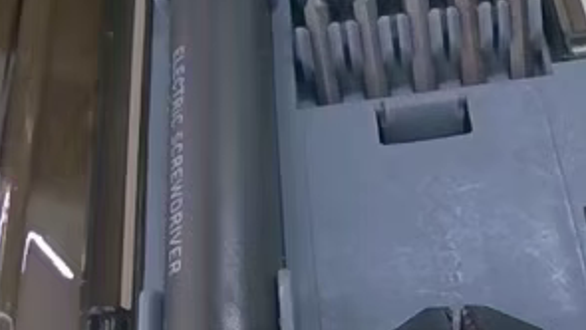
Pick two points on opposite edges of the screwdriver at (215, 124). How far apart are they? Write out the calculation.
Physical span ~ 1.5 cm
Edges: (172, 126), (275, 123)
Span in the image = sqrt((275 - 172)**2 + (126 - 123)**2) = 103 px
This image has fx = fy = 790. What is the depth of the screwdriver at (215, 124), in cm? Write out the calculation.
Depth = focal length * physical span / span in the image = 790 * 1.5 / 103 = 11.5 cm
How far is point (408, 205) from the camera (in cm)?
11.8
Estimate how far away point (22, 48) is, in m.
0.150
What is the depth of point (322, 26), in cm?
13.0
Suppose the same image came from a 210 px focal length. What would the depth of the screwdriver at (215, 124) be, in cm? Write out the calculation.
Depth = focal length * physical span / span in the image = 210 * 1.5 / 103 = 3.1 cm
